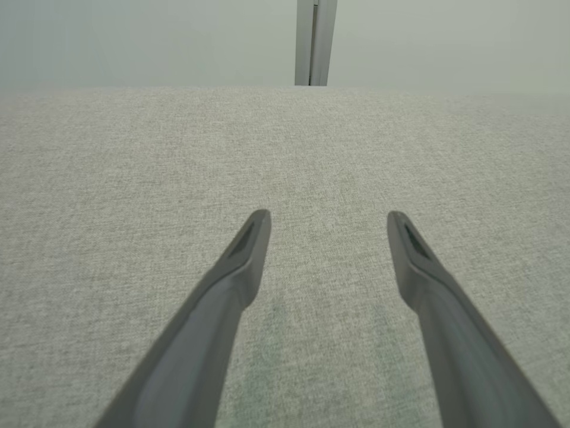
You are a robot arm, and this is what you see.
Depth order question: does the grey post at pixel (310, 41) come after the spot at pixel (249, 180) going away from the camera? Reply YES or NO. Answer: YES
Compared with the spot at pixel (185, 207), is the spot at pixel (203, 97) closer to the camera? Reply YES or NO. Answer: NO
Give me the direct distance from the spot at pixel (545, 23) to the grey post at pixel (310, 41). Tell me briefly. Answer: Approximately 59.1 centimeters.
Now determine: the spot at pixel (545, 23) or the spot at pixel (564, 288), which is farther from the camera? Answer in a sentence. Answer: The spot at pixel (545, 23) is the more distant one.
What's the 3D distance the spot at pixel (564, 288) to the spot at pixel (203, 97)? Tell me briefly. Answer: Straight line: 33.2 centimeters.
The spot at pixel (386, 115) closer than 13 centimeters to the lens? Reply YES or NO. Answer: NO
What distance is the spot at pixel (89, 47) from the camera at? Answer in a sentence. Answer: It's roughly 54.8 centimeters from the lens.
